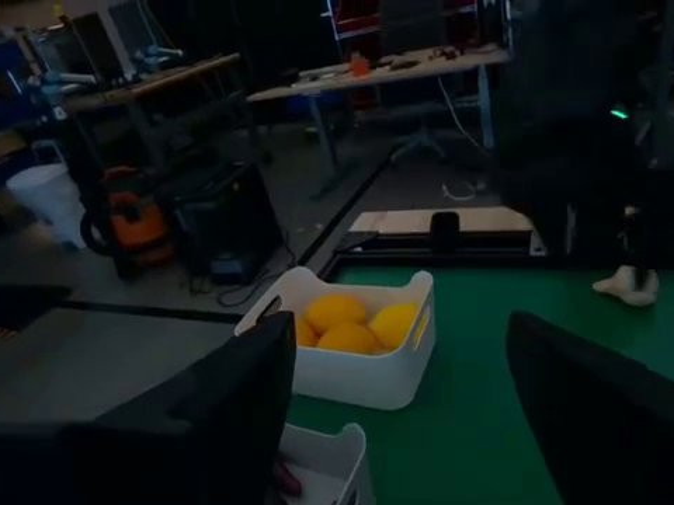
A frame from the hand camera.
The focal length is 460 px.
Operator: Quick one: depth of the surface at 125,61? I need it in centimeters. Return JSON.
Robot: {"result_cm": 378.9}
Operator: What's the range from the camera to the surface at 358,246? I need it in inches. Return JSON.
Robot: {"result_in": 28.4}
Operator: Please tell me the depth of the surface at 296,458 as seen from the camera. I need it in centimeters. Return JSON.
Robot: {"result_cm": 41.3}
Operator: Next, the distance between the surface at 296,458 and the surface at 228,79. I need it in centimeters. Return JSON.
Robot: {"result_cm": 373.1}
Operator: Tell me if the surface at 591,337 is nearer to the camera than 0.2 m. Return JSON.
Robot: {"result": false}
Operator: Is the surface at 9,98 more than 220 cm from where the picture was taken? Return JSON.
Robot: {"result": true}
